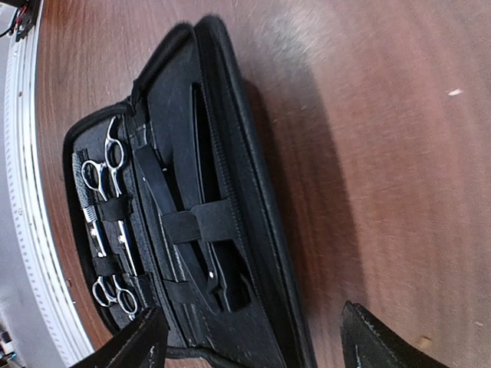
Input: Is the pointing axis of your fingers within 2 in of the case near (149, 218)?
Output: No.
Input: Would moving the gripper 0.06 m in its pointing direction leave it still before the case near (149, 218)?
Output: Yes.
